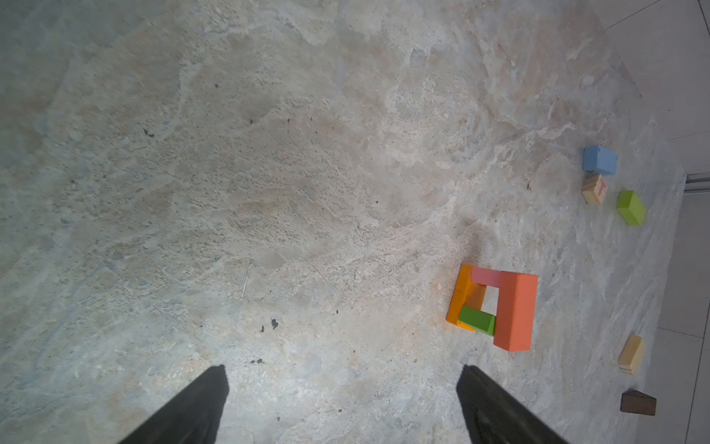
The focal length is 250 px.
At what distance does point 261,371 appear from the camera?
17.8 cm

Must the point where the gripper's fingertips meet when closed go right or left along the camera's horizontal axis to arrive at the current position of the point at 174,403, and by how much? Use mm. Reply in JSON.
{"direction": "left", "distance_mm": 49}

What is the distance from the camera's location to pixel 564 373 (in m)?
0.359

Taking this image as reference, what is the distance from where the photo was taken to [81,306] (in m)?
0.136

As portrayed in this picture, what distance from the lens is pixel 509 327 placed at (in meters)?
0.204

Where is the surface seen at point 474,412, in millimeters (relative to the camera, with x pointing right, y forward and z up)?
(44, 83, -55)

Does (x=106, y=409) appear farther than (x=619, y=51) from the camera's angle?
No

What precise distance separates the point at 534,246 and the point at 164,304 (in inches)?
15.32

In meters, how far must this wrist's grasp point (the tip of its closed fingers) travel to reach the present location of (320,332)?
0.105

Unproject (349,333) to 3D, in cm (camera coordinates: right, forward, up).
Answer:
(0.5, 20.7, -7.6)

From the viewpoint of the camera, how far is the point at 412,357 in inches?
9.32

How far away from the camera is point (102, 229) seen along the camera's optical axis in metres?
0.138

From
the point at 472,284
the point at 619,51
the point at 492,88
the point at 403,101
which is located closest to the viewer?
the point at 403,101

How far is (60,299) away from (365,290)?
18.8cm

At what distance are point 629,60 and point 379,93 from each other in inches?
19.51

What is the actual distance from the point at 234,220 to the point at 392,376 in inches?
7.32

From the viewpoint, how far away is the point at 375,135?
0.209m

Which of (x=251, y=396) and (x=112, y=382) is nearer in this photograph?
(x=112, y=382)

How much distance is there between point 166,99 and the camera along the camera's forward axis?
14.8 centimetres

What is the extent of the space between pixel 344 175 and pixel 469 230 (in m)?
0.153

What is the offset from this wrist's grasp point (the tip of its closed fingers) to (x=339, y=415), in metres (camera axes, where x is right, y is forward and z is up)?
(-0.002, 0.112, -0.088)

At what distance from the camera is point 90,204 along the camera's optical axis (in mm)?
136

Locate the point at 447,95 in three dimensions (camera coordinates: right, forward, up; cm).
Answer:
(10.1, 24.2, 12.8)

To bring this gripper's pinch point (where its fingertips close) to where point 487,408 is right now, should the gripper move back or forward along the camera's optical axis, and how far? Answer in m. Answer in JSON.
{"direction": "back", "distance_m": 0.018}

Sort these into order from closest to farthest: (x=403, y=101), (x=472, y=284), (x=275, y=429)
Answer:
(x=275, y=429) → (x=403, y=101) → (x=472, y=284)

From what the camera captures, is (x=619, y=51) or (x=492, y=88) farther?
(x=619, y=51)

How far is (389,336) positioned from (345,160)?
0.485ft
